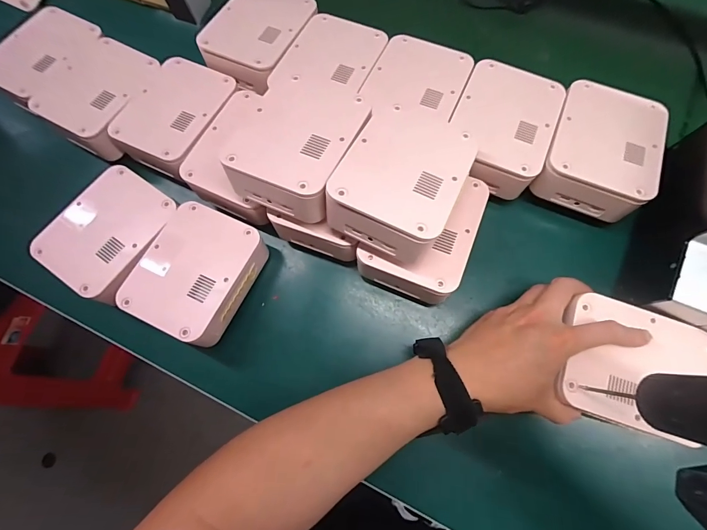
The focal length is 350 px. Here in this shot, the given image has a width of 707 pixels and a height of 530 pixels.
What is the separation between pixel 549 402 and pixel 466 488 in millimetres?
125

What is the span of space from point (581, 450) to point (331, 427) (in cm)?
24.8

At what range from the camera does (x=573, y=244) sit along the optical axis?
378 mm

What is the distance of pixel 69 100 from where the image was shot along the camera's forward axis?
1.312ft

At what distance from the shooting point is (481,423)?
35.9 cm

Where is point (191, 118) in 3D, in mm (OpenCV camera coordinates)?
(-176, -159, 385)

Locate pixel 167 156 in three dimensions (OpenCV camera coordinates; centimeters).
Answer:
(-19.4, -11.3, 37.0)

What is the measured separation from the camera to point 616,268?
367 mm

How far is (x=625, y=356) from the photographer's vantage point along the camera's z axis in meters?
0.298

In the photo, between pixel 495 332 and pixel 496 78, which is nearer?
pixel 495 332

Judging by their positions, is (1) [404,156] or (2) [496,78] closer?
(1) [404,156]

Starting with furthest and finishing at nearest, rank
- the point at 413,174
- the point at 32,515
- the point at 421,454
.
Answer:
the point at 32,515, the point at 421,454, the point at 413,174

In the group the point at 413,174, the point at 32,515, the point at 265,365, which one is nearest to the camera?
the point at 413,174

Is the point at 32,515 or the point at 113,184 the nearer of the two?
the point at 113,184

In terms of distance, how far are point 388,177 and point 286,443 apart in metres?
0.219

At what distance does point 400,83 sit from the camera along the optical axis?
1.206 ft

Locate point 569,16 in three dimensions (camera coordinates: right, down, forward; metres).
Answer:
(0.277, -0.320, 0.456)

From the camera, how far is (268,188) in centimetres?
30.5

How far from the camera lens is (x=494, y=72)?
0.375 meters

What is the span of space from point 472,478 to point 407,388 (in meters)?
0.149

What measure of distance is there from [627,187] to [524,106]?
4.89 inches

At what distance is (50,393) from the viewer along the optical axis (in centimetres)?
104.2

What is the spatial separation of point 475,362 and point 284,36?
15.64 inches
